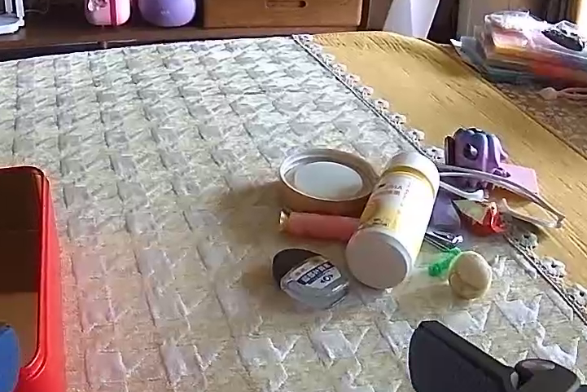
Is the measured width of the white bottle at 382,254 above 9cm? No
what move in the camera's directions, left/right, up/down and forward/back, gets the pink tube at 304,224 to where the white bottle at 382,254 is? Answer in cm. Right: 4cm, then down: 1cm, then back: 6cm
